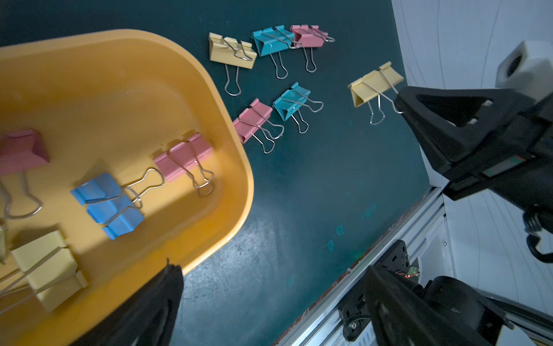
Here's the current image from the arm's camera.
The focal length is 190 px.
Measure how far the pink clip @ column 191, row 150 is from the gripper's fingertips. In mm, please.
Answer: 143
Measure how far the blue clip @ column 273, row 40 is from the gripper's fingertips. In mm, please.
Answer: 244
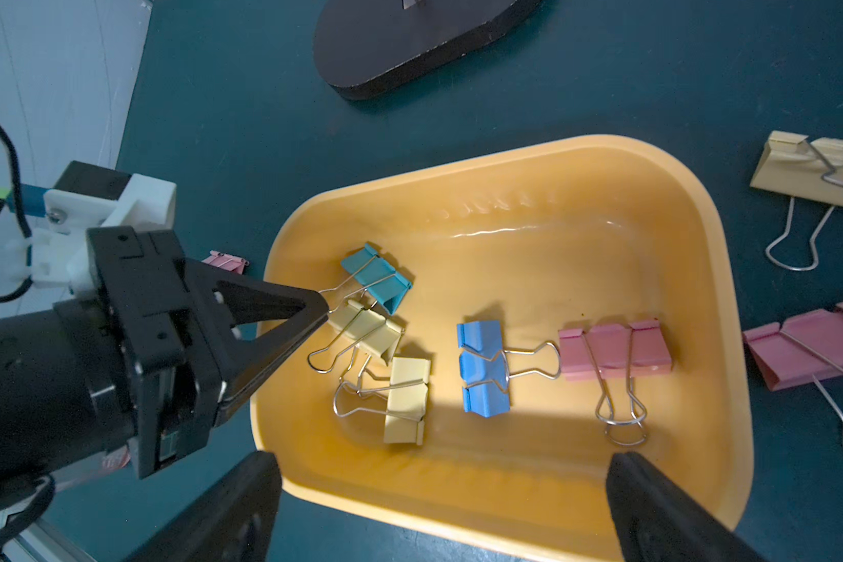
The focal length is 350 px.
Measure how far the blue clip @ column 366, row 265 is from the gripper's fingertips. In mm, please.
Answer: 184
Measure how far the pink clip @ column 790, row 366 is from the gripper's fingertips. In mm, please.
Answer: 173
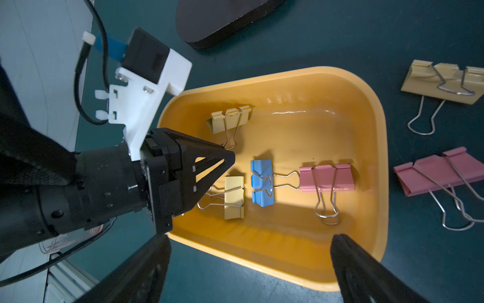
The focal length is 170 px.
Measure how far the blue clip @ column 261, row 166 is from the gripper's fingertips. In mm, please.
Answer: 122
